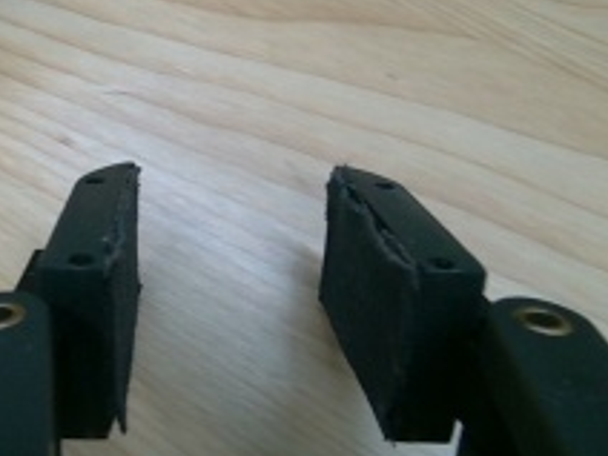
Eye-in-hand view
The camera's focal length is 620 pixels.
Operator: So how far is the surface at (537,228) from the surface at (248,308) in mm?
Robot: 57 mm
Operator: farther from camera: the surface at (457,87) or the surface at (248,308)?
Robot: The surface at (457,87)
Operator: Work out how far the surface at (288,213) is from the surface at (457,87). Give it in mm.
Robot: 49 mm
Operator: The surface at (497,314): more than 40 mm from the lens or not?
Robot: Yes
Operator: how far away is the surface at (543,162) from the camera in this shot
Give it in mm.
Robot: 135 mm
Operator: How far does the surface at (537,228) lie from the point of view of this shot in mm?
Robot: 128 mm
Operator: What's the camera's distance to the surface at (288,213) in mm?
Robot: 120 mm
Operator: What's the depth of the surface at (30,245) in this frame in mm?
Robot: 108 mm
